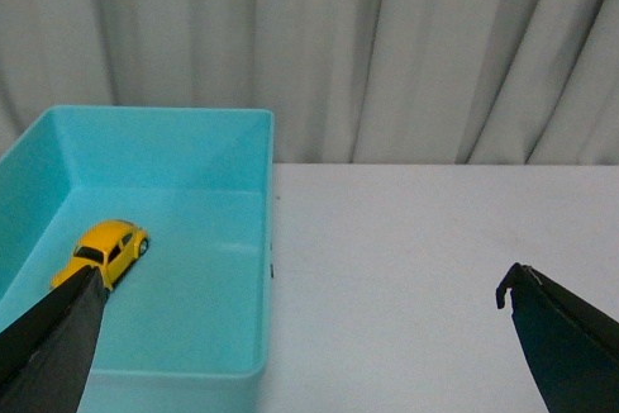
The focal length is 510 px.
> Break down the path from the hand to the turquoise bin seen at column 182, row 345 into its three gripper-frame parts.
6.1 centimeters left; 24.6 centimeters down; 18.9 centimeters forward.
